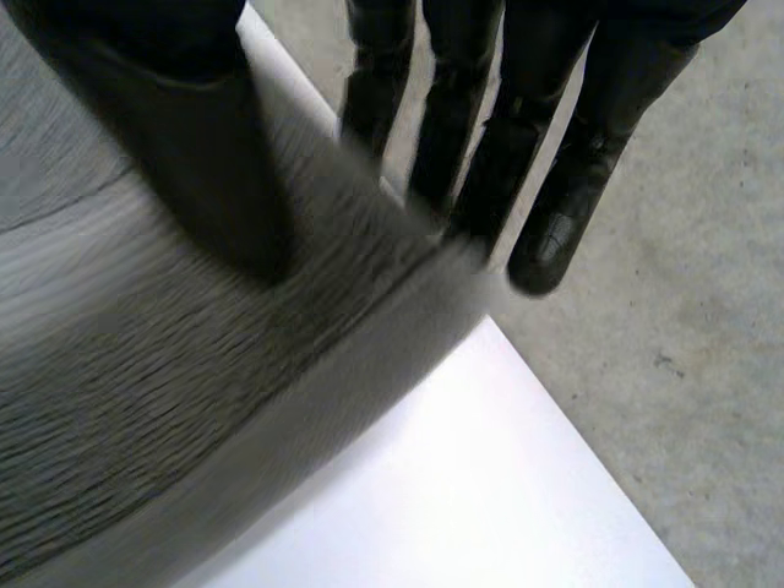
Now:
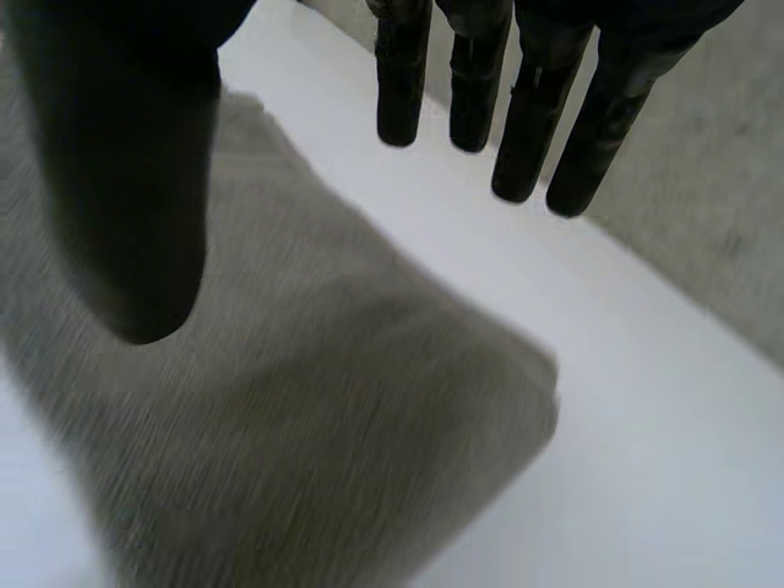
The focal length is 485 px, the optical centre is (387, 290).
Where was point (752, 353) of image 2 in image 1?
[497, 332]
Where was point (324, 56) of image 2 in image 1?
out of view
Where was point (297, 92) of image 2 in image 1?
out of view
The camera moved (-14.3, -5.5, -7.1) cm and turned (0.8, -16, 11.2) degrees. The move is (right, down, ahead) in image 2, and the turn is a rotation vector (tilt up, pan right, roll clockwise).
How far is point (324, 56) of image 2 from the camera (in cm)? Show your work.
Same point in image 1: out of view, so can't triangulate
Depth ≈ 67.2 cm
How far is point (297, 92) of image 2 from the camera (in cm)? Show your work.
Same point in image 1: out of view, so can't triangulate
Depth ≈ 55.0 cm
